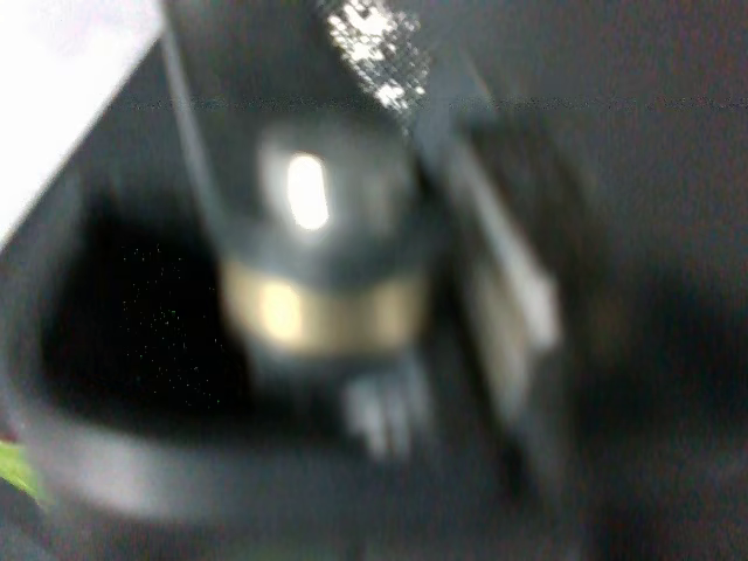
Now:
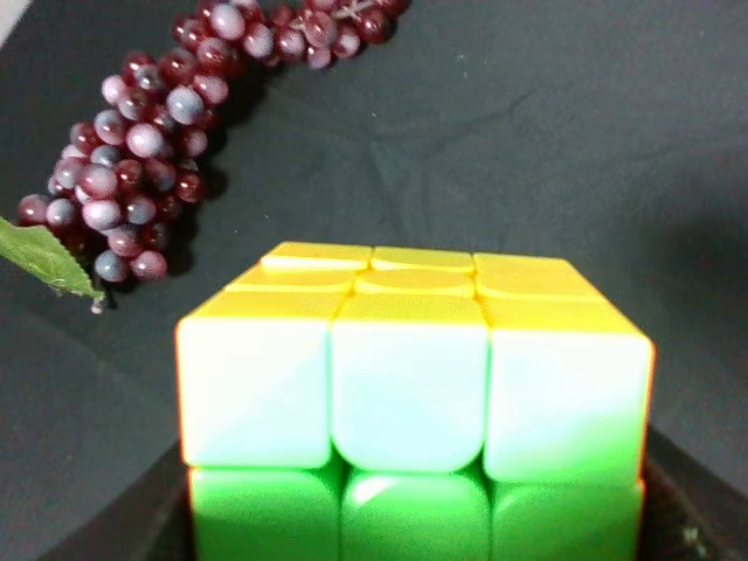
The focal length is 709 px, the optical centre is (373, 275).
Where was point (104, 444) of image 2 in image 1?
out of view
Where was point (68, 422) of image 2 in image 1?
out of view
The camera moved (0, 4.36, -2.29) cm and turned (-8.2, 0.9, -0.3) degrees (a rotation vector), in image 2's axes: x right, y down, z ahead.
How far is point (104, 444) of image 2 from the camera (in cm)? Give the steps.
In image 1: out of view, so can't triangulate
Depth by eye ≈ 40.5 cm
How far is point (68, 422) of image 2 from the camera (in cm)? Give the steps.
In image 1: out of view, so can't triangulate
Depth by eye ≈ 41.1 cm
